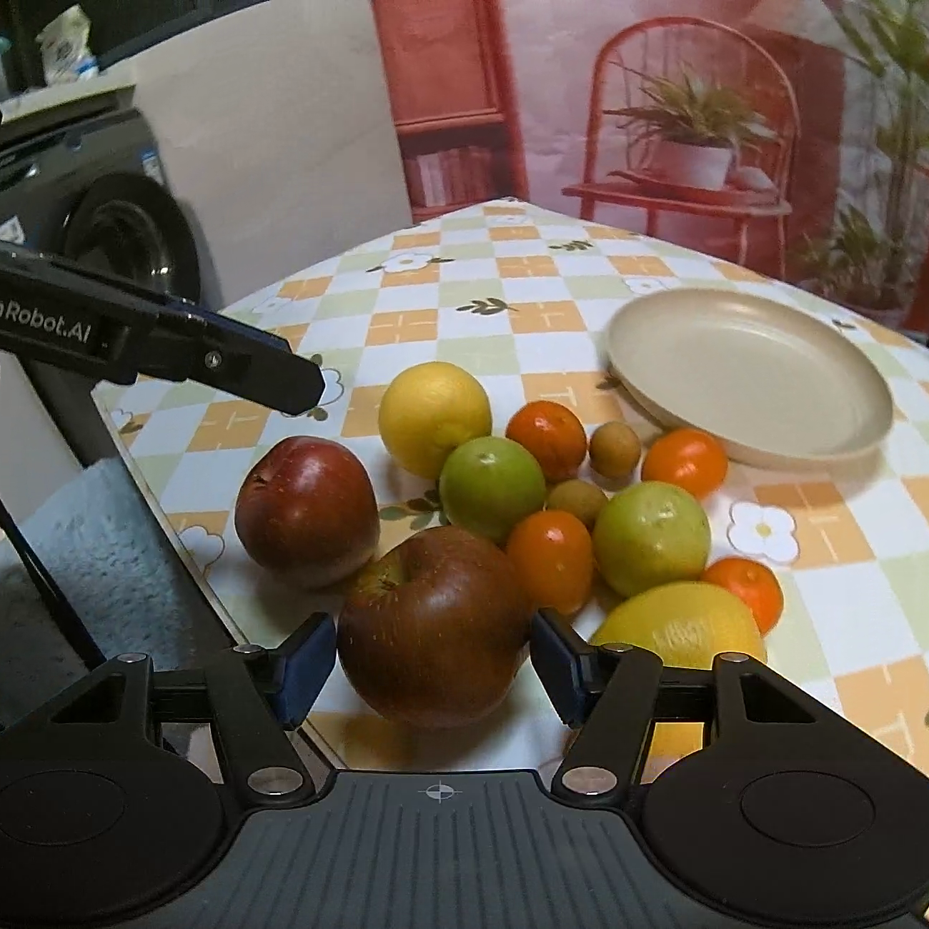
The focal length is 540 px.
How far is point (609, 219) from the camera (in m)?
0.835
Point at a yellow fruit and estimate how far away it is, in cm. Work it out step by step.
Pixel: (431, 408)
Endpoints: (388, 451), (474, 378)
Size in the image = √((474 - 388)² + (451 - 378)²) = 113 px
Physical size ≈ 5.3 cm
Distance = focal length · physical size / size in the image = 540 · 5.3 / 113 = 25.3 cm
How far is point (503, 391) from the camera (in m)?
0.320
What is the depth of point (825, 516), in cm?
21.6
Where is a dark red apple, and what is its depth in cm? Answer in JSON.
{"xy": [305, 504], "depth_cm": 19.7}
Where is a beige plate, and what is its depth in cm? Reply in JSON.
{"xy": [745, 369], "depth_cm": 30.1}
